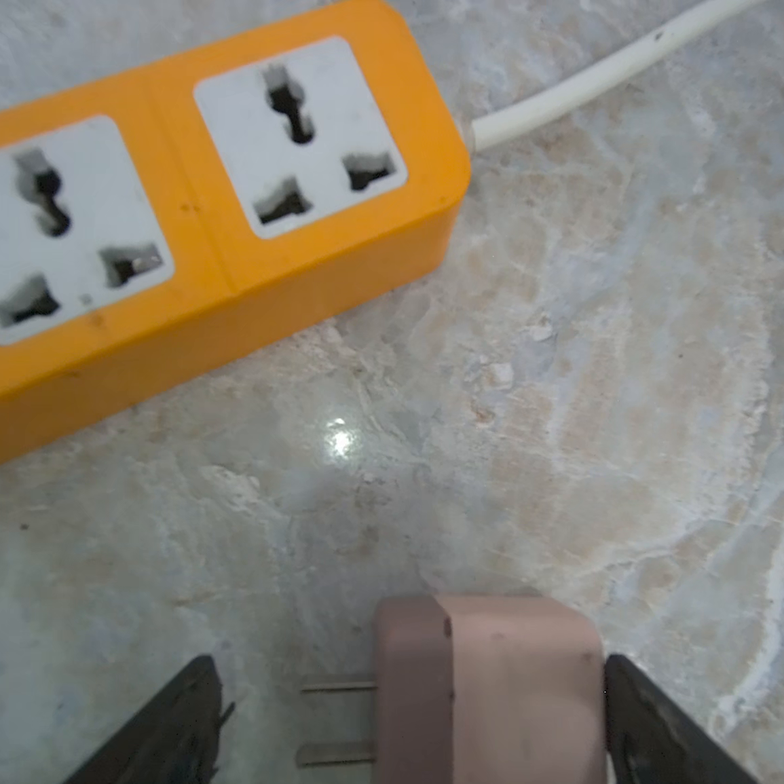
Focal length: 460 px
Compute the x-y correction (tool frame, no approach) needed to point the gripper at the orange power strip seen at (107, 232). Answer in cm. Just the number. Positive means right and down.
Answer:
(-5.7, -7.8)
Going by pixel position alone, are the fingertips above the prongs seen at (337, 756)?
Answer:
yes
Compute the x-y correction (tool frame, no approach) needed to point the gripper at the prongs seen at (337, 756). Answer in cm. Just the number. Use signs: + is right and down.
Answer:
(-1.7, +2.6)
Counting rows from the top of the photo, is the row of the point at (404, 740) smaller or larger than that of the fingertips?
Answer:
larger
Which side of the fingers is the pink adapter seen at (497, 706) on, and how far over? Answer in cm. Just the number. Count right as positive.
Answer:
+1.6
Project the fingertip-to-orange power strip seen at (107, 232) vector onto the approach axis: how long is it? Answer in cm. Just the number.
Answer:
2.9
